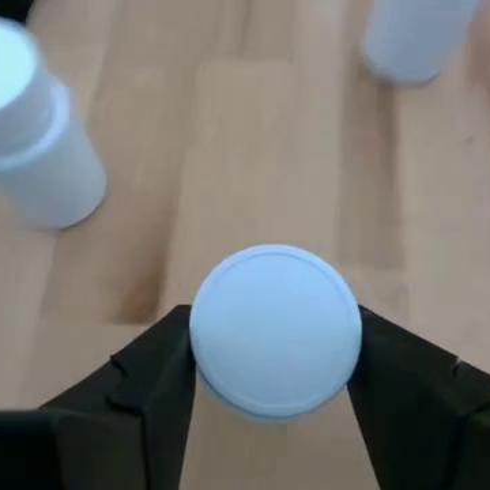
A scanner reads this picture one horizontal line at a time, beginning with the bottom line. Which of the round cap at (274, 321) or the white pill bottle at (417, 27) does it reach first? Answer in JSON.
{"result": "the round cap"}
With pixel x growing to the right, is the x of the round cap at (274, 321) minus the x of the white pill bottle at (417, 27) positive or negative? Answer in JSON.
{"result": "negative"}
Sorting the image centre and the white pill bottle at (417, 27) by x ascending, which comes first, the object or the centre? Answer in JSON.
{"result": "the centre"}
